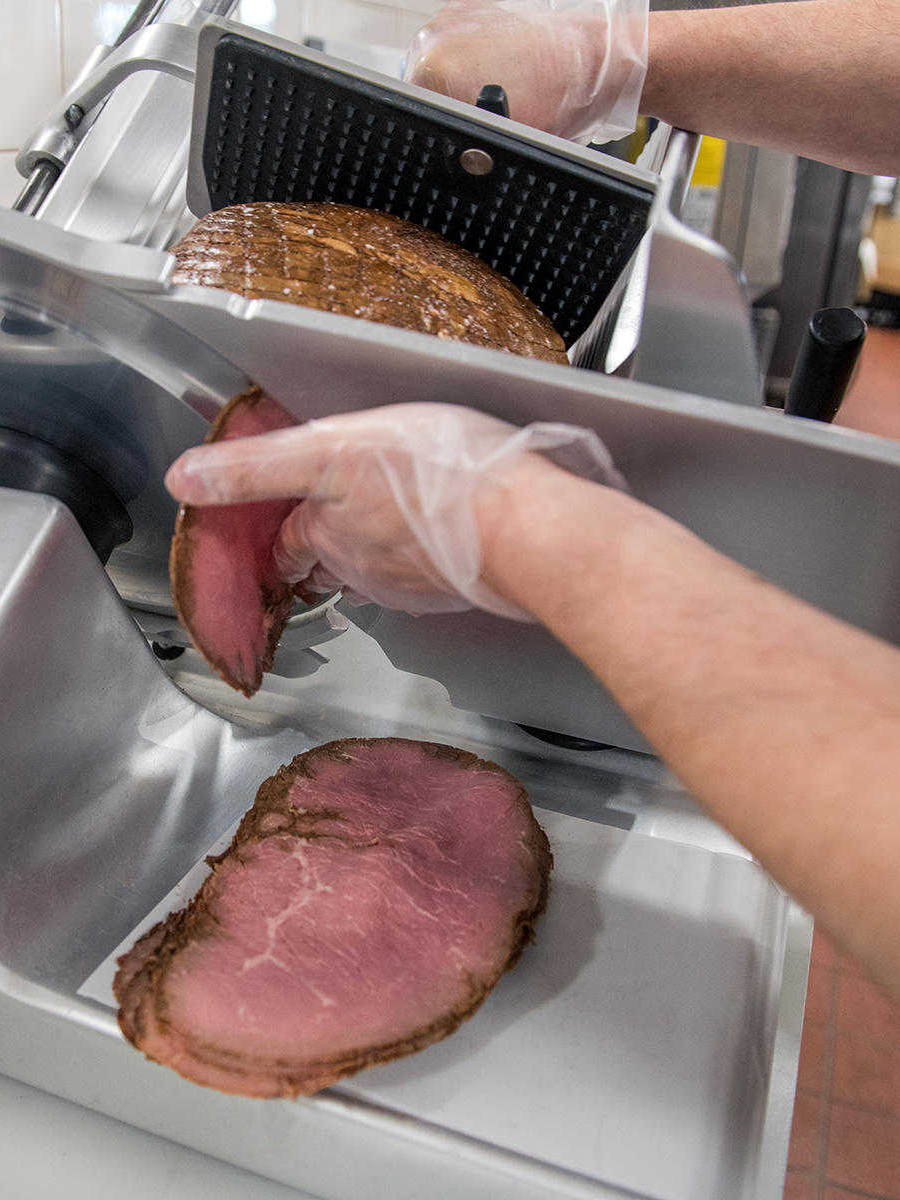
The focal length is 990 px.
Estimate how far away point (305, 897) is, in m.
0.711
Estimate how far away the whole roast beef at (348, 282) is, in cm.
80.5
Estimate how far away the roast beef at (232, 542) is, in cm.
69.5
